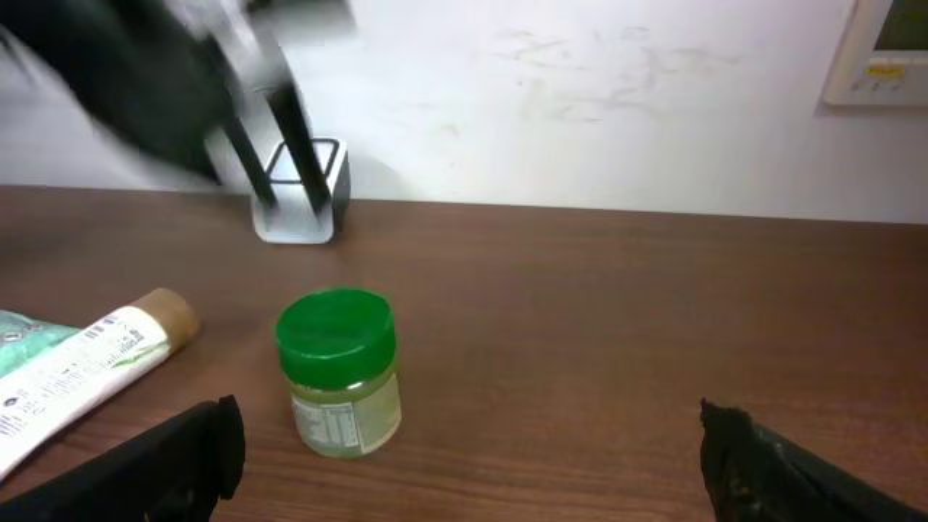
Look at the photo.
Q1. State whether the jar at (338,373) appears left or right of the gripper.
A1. left

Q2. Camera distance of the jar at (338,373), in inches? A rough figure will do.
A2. 10

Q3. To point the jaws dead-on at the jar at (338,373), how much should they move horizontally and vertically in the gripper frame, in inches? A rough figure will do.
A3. 3 to the left / 3 down

